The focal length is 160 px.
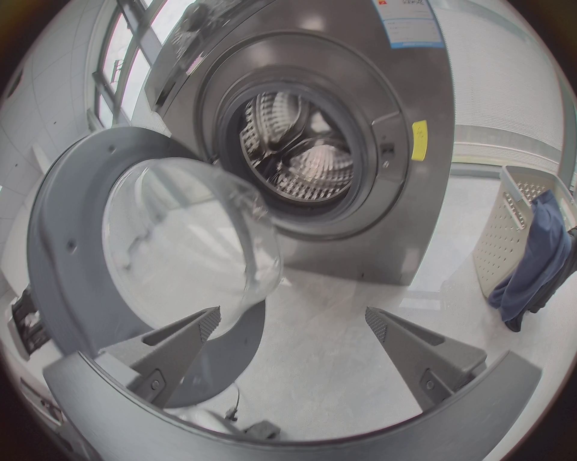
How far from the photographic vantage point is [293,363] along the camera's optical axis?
0.427 metres

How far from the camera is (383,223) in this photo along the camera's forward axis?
0.294m

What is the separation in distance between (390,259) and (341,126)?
34.5 cm

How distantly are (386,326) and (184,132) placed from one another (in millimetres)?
520

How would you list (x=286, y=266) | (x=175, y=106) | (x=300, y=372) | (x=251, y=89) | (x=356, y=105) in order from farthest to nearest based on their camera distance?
(x=286, y=266)
(x=300, y=372)
(x=175, y=106)
(x=251, y=89)
(x=356, y=105)

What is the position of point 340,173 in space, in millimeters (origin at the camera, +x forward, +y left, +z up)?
(539, -188, 209)

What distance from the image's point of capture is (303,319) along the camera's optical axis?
52.7 cm

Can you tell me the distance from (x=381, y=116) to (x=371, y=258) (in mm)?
345

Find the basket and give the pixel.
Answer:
[510,235]

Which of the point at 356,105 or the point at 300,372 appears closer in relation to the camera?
the point at 356,105

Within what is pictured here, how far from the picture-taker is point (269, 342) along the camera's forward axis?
507 mm

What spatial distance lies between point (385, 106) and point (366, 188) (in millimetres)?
140

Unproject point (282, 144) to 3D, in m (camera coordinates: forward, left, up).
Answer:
(0.575, 0.025, 0.343)

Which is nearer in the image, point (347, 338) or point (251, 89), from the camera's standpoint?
point (251, 89)

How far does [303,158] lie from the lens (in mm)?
589

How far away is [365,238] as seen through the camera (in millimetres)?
351

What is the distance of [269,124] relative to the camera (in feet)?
1.747

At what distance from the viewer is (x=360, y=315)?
456 mm
